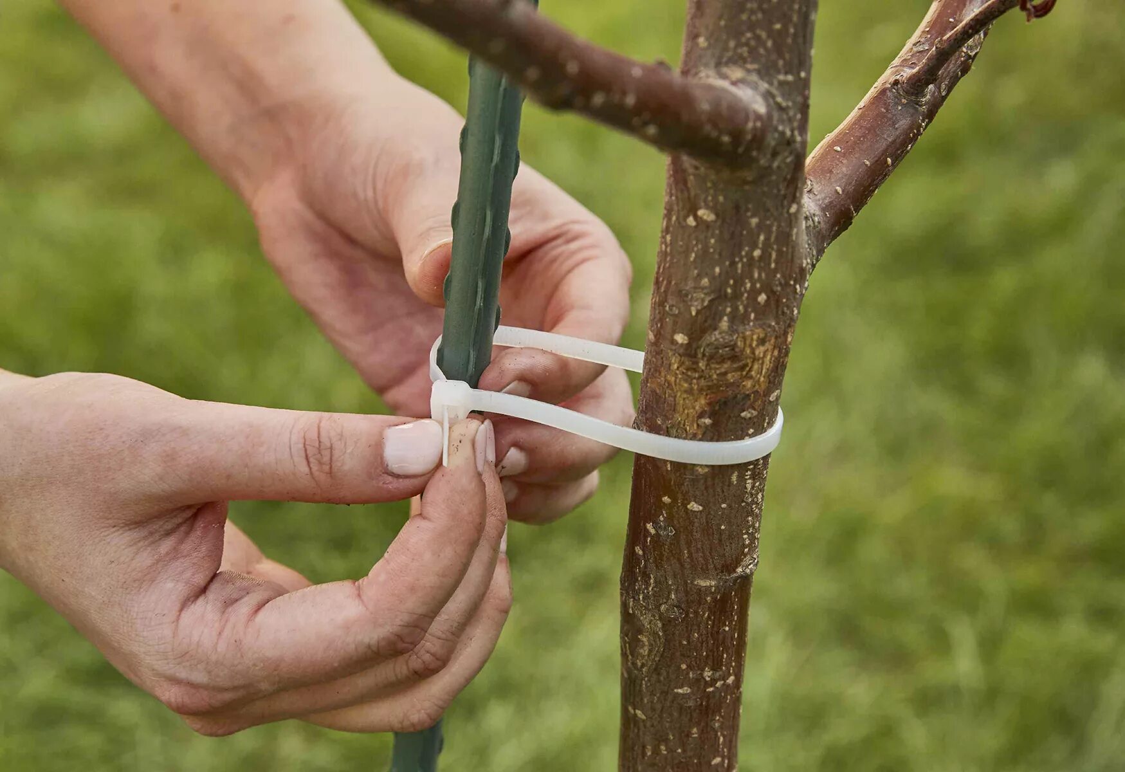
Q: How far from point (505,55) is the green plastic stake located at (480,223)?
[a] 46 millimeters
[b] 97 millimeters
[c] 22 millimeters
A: b
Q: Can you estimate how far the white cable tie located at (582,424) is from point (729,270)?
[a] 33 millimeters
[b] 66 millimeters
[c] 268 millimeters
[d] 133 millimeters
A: b
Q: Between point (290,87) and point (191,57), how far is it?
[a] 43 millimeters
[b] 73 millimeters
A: a
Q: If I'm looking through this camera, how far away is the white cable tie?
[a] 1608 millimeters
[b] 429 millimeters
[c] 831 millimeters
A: b
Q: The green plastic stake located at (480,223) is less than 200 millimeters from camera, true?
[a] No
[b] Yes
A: a
